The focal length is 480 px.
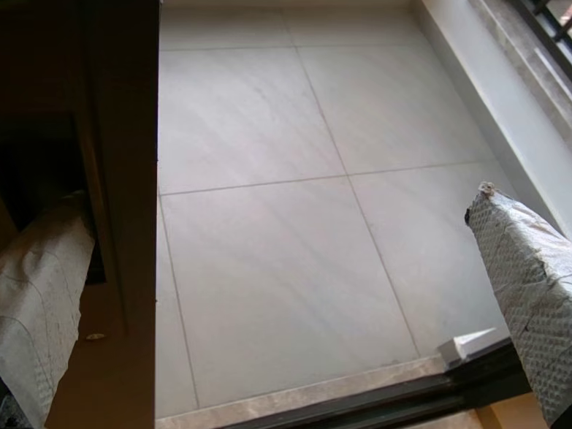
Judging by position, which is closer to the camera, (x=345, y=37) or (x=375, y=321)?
(x=375, y=321)

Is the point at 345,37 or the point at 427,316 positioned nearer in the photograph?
the point at 427,316

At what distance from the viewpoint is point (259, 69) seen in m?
1.678

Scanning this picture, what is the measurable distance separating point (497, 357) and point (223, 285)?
67.0 centimetres

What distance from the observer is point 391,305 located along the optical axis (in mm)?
1337

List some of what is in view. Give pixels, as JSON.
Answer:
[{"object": "door", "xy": [128, 107]}]

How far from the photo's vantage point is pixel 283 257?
133.0cm

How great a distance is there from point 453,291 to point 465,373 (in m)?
0.282

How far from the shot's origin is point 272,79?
1.668 m

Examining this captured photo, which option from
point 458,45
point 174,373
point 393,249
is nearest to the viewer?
point 174,373

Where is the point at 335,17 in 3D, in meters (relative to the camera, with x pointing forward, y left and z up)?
(1.923, -0.188, 0.775)

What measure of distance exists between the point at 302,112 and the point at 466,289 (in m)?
0.758

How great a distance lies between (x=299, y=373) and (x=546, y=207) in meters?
0.952

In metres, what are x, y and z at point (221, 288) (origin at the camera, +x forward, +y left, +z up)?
(1.240, 0.174, -0.198)

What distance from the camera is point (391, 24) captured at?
1987mm

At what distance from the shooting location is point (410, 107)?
1765 mm

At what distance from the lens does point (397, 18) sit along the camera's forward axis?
201.2 cm

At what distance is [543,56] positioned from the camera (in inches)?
62.66
